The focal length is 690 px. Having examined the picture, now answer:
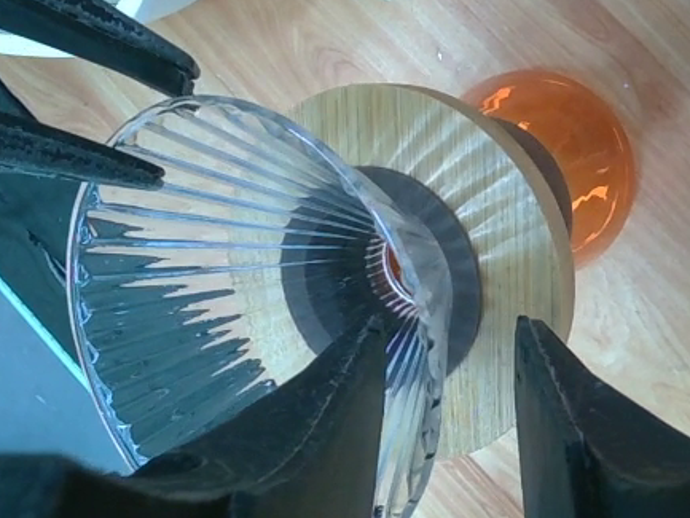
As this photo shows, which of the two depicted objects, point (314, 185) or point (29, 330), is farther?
point (29, 330)

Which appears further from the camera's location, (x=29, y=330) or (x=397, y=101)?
(x=29, y=330)

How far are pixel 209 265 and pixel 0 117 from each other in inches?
2.58

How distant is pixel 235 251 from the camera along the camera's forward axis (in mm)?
173

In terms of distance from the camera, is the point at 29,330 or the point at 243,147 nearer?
the point at 243,147

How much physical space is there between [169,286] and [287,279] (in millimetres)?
29

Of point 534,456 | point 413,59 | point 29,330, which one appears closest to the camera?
point 534,456

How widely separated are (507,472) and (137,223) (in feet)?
0.85

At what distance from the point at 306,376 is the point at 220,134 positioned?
5.5cm

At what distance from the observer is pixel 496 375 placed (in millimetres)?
162

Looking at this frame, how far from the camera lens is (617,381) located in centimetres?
30.2

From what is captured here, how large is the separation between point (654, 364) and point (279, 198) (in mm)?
208

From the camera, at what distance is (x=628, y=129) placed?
0.27 meters

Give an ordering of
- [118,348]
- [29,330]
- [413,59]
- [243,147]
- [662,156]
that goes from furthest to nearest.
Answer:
[29,330] → [413,59] → [662,156] → [118,348] → [243,147]

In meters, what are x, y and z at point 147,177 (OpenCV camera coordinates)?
(-0.037, -0.016, 0.138)

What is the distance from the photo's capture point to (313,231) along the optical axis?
0.17 m

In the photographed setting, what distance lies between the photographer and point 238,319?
7.16 inches

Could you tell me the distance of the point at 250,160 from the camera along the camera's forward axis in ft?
0.49

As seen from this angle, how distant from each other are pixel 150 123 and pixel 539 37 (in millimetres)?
193

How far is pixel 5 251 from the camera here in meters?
0.50

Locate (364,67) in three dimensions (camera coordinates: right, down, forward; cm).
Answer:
(1.0, -9.0, 32.1)

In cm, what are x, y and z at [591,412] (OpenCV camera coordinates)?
(3.2, 2.0, 8.6)

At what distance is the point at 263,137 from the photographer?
137 millimetres
